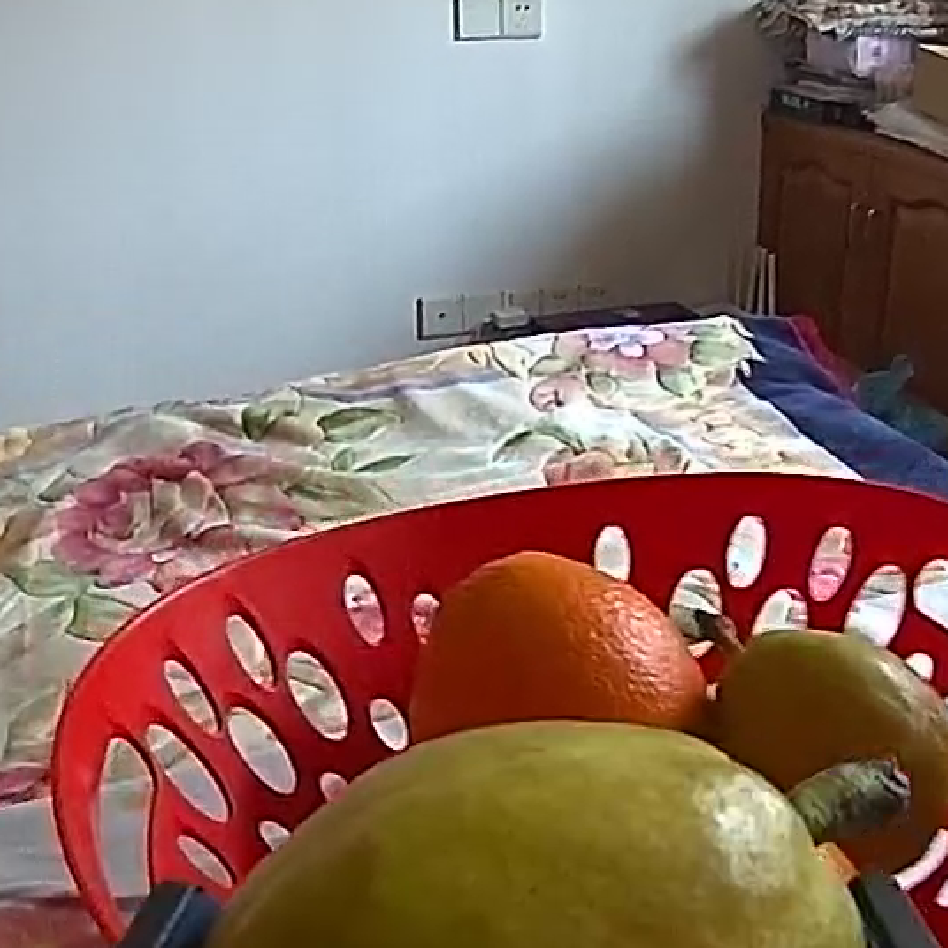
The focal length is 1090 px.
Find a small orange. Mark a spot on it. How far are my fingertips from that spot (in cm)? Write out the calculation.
Where the fingertips would meet: pixel (533, 898), depth ≈ 13.1 cm
Small orange: pixel (538, 634), depth ≈ 26.3 cm
Forward = object depth - fingertip depth = 26.3 - 13.1 = 13.2 cm
Right of the fingertips ≈ 0.1 cm
Down from the fingertips ≈ -3.0 cm
Distance = √(forward² + right² + down²) = √(13.2² + 0.1² + (-3.0)²) = 13.5 cm
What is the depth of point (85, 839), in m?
0.183
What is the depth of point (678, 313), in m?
2.180
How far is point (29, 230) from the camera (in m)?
1.721
